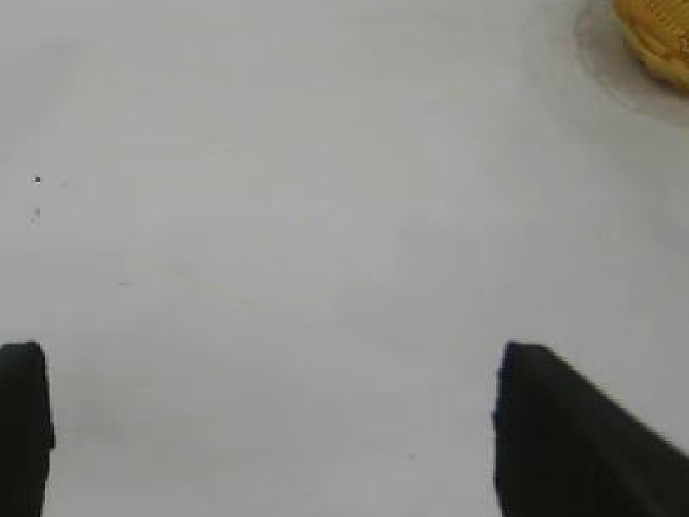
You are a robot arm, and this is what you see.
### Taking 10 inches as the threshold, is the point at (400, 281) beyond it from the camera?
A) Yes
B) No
A

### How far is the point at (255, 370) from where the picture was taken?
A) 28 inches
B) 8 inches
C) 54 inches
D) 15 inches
D

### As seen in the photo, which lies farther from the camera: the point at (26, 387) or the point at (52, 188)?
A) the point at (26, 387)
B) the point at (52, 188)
B

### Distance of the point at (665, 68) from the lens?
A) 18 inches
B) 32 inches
A

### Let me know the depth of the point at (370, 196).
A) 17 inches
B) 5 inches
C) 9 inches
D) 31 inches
A

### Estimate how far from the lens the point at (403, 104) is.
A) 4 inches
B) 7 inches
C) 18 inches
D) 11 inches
C

